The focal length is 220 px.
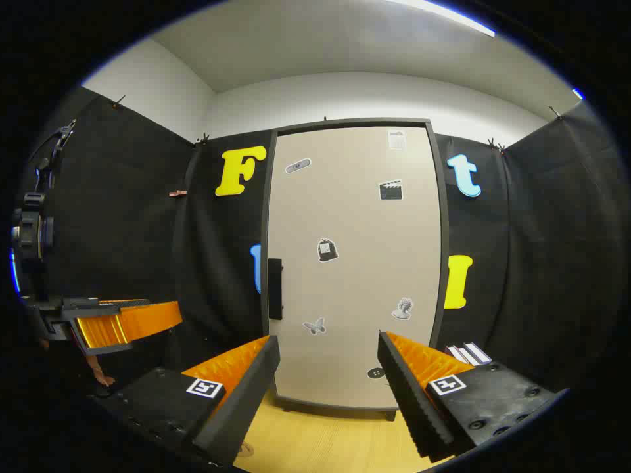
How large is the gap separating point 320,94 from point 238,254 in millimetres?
1397

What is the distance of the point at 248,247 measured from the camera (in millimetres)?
1033

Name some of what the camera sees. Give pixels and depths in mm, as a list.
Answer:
- cabinet door [356,263]: 385 mm

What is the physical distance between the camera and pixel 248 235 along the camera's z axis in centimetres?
103.9

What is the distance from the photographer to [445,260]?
338mm

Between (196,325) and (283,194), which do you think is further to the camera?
(196,325)

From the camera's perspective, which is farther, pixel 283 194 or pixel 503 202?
pixel 503 202

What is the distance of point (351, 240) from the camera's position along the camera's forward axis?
0.392 meters

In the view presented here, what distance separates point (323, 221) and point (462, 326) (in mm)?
1078

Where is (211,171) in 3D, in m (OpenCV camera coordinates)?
(-0.639, -0.457, 1.139)

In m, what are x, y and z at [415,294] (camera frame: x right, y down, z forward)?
(0.185, 0.122, 0.347)

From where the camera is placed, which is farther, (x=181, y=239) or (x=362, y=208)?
(x=181, y=239)

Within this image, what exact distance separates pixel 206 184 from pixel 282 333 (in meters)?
1.106

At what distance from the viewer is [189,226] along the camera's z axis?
1.123 meters

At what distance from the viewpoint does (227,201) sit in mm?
1089

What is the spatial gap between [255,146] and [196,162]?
438mm

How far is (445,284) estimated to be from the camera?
1.099ft

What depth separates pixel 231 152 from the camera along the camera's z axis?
1.125m
